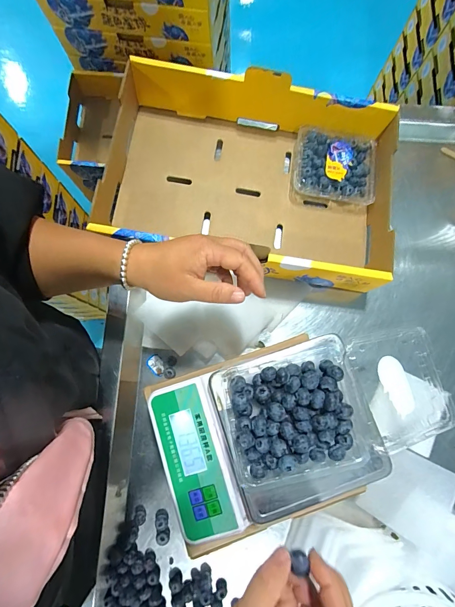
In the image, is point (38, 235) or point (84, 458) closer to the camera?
point (84, 458)

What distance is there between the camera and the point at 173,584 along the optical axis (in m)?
0.408

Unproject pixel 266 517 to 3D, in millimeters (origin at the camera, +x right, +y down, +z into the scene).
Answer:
(37, 202, 306)

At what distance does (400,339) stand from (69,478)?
0.471 metres

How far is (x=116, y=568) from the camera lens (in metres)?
0.405

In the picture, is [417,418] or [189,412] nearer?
[189,412]

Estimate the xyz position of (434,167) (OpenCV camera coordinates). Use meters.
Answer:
(0.345, -0.228, 0.540)

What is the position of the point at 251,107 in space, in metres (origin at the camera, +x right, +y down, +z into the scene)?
(0.036, -0.299, 0.494)

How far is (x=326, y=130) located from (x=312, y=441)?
453mm

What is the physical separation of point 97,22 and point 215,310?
0.792 m

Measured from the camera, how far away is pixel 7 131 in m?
0.624

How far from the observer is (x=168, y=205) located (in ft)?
1.644

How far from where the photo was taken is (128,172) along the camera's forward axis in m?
0.501

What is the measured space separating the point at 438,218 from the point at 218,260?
0.433 meters

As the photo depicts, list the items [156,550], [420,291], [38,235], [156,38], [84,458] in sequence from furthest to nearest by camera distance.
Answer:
[156,38], [420,291], [156,550], [38,235], [84,458]

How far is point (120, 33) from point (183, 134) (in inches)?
19.71

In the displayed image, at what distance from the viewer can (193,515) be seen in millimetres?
318

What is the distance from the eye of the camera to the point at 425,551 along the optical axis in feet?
1.246

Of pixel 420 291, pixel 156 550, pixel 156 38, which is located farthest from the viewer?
pixel 156 38

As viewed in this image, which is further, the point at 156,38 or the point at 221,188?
the point at 156,38

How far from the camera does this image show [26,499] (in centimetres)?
12.9

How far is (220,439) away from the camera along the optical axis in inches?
12.95

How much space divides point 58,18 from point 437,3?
1110 mm
